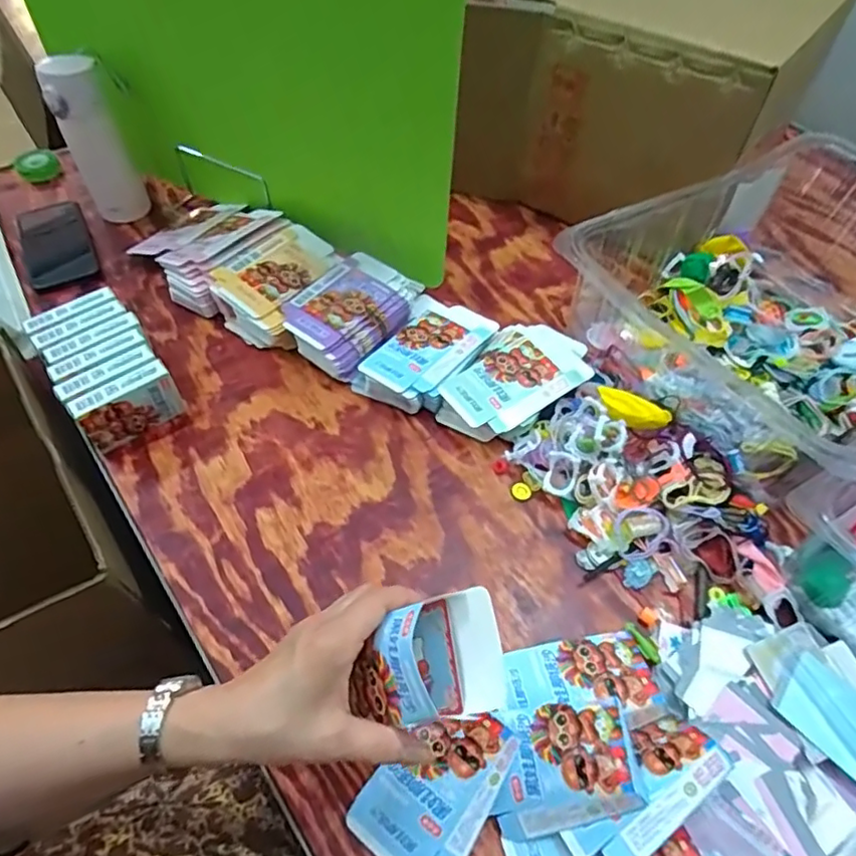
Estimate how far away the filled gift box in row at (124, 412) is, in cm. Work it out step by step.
Edges: (82, 430), (175, 383)
Real span ≈ 10.3 cm
Apparent span = √((175 − 82)² + (430 − 383)²) = 104 px
Focal length ≈ 600 px
Distance from the camera = focal length × real span / apparent span = 600 × 10.3 / 104 = 59.4 cm
